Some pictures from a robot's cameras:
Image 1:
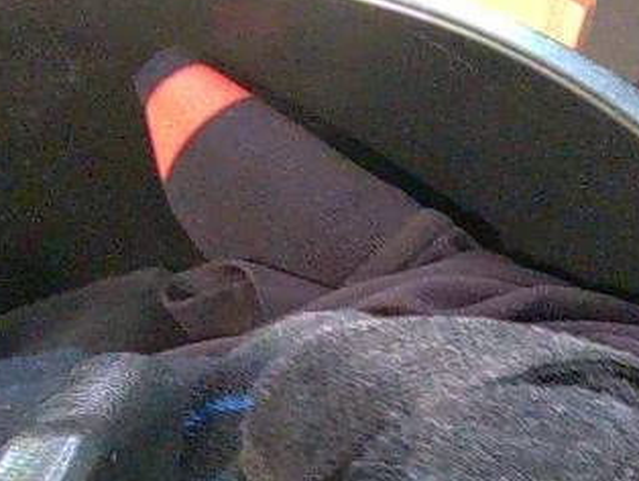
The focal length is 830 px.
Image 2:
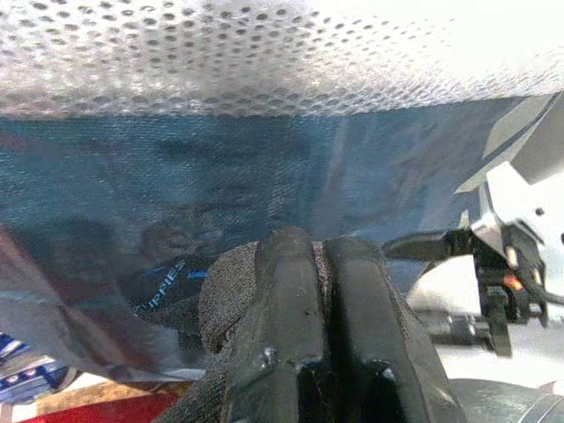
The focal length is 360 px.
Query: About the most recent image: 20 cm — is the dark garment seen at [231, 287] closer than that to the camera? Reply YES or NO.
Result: YES
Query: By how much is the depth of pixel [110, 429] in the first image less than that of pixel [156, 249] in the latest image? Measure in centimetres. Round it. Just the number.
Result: 19
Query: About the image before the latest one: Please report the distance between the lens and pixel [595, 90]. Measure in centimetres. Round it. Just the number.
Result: 17
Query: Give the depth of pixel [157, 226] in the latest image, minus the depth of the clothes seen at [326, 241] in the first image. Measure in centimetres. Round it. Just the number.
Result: 6
